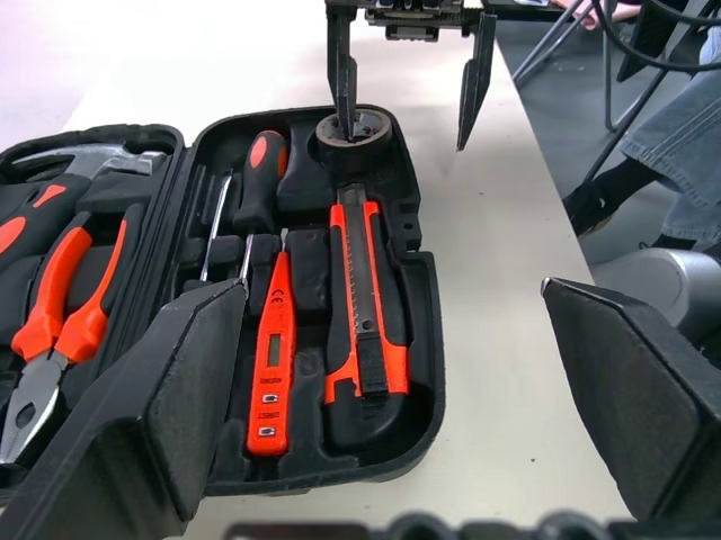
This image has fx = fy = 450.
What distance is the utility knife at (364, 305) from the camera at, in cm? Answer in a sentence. The camera sees the utility knife at (364, 305) at a depth of 21.3 centimetres.
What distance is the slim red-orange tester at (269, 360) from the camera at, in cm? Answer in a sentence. The camera sees the slim red-orange tester at (269, 360) at a depth of 19.9 centimetres.
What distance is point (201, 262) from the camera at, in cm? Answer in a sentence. The camera sees point (201, 262) at a depth of 23.8 centimetres.
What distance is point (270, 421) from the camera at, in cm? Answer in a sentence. The camera sees point (270, 421) at a depth of 18.1 centimetres.
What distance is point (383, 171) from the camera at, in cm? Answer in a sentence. The camera sees point (383, 171) at a depth of 26.6 centimetres.
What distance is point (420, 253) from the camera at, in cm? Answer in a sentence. The camera sees point (420, 253) at a depth of 22.4 centimetres.
